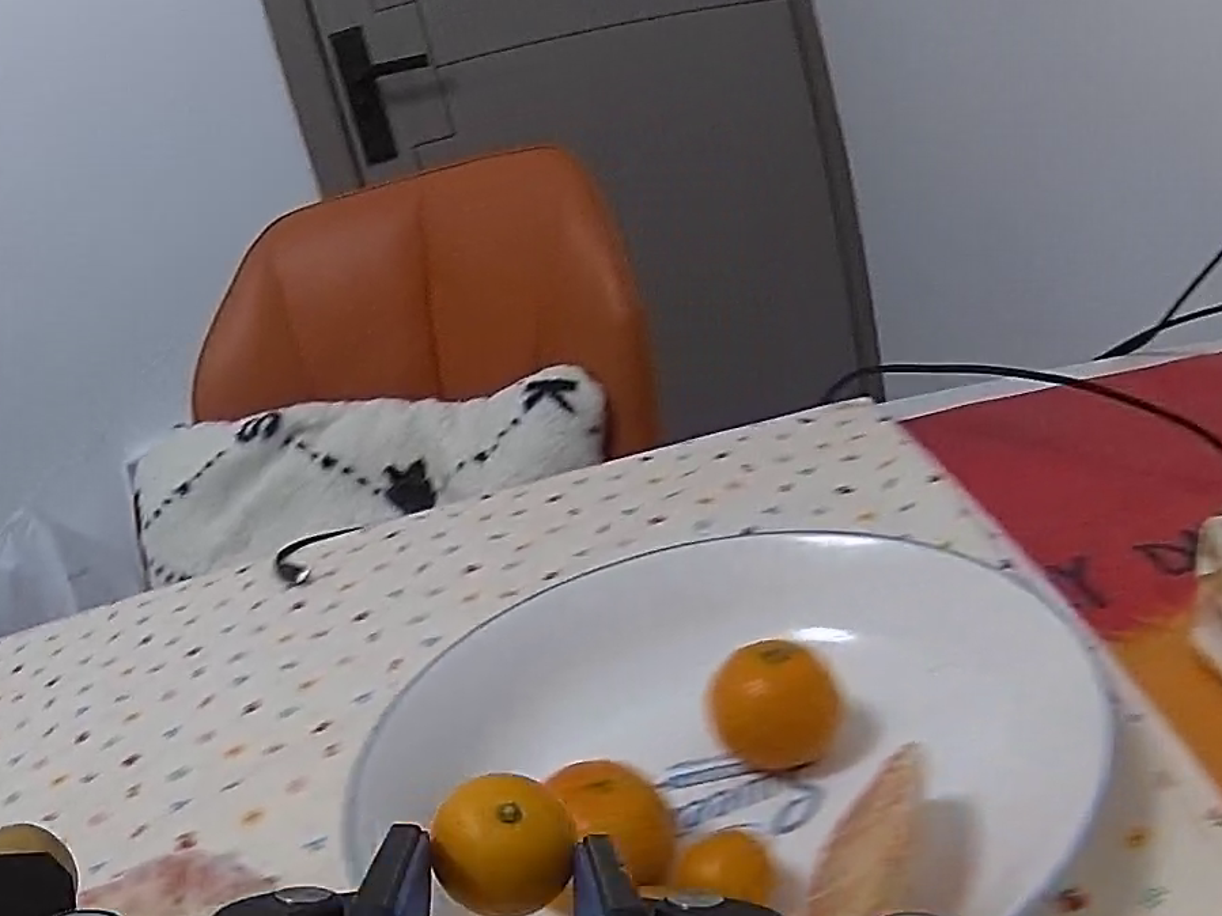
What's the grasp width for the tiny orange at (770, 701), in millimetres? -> Best guess: 39 mm.
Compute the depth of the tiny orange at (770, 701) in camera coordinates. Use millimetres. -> Roughly 276 mm.
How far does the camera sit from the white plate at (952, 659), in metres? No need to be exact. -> Roughly 0.29 m.
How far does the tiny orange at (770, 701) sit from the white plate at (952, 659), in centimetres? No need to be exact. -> That's roughly 6 cm.
